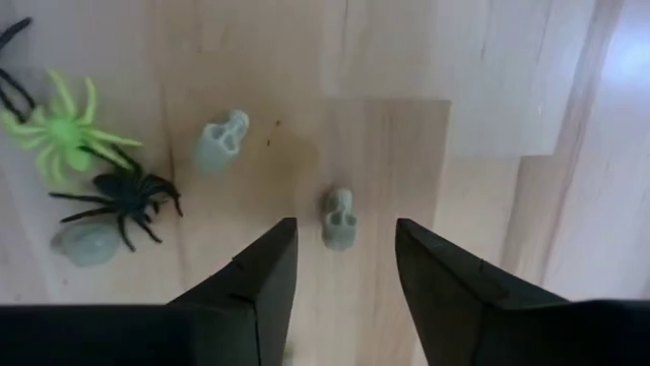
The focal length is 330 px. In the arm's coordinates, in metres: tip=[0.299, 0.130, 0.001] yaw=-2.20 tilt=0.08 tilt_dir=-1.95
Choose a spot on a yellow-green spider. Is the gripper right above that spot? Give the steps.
Yellow-green spider: pixel (61, 128)
Going straight down, the gripper lands at: (354, 237)
Gap right in the picture ≈ -0.081 m
Gap up in the picture ≈ 0.037 m
Picture right, in the arm's axes = (cos(yaw), sin(yaw)) = (cos(-2.20), sin(-2.20)) = (-0.589, -0.808)
Picture up, in the arm's axes = (-sin(yaw), cos(yaw)) = (0.808, -0.589)
Move = gap right × picture right + gap up × picture up = -0.081 × (-0.589, -0.808) + 0.037 × (0.808, -0.589) = (0.078, 0.044) m
Target = tip + move = (0.299, 0.130) + (0.078, 0.044) = (0.377, 0.174) m
Length of the move = √(0.078² + 0.044²) = 0.090 m
Lined up (within 0.02 m)? 0.090 ≥ 0.02, so no
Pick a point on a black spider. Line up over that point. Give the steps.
Black spider: pixel (120, 198)
Going straight down, the gripper lands at: (354, 237)
Gap right in the picture ≈ -0.071 m
Gap up in the picture ≈ 0.016 m
Picture right, in the arm's axes = (cos(yaw), sin(yaw)) = (cos(-2.20), sin(-2.20)) = (-0.589, -0.808)
Picture up, in the arm's axes = (-sin(yaw), cos(yaw)) = (0.808, -0.589)
Move = gap right × picture right + gap up × picture up = -0.071 × (-0.589, -0.808) + 0.016 × (0.808, -0.589) = (0.055, 0.048) m
Target = tip + move = (0.299, 0.130) + (0.055, 0.048) = (0.354, 0.178) m
Length of the move = √(0.055² + 0.048²) = 0.073 m
Lined up already (within 0.02 m)? 0.073 ≥ 0.02, so no
